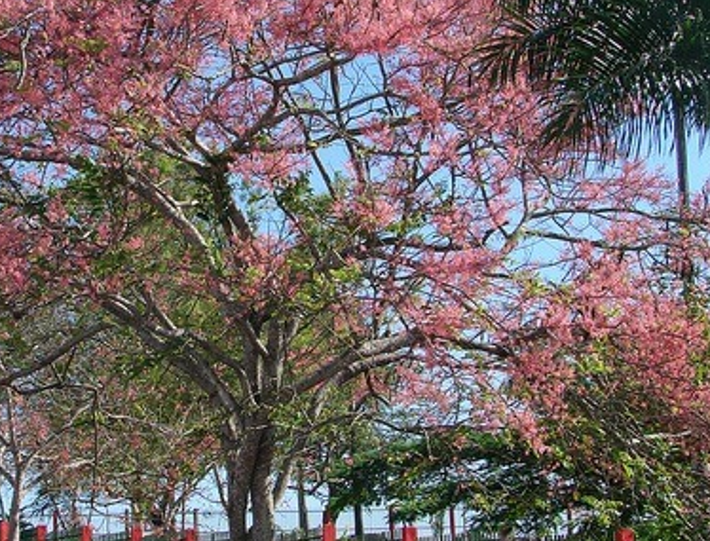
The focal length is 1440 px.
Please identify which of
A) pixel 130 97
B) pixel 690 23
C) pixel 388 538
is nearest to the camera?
pixel 690 23

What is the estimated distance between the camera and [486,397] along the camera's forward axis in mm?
12474

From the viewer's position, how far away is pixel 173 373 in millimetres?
19142

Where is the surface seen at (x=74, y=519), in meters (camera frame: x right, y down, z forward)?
(-6.31, 5.61, 32.13)

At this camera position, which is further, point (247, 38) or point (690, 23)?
point (247, 38)

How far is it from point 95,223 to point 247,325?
6.25 ft

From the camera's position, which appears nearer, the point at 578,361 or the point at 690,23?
the point at 690,23

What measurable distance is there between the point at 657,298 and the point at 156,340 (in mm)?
4811

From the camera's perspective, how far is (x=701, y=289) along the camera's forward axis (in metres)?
13.8

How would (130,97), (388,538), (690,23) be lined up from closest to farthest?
(690,23) < (130,97) < (388,538)

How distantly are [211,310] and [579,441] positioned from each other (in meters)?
4.69

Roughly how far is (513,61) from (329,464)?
860 cm

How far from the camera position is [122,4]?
1238 cm

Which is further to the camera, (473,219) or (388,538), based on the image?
(388,538)

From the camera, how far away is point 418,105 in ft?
43.1

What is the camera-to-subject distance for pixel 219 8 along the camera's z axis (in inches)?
478

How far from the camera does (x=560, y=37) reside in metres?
10.6

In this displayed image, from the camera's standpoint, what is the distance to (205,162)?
1376 centimetres

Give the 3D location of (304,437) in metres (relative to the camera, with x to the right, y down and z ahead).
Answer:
(-0.48, 1.60, 13.76)

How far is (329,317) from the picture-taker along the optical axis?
13487 millimetres

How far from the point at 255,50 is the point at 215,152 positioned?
143cm

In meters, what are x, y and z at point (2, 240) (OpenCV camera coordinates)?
(-2.98, -0.26, 12.02)

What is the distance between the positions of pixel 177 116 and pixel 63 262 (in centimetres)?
169
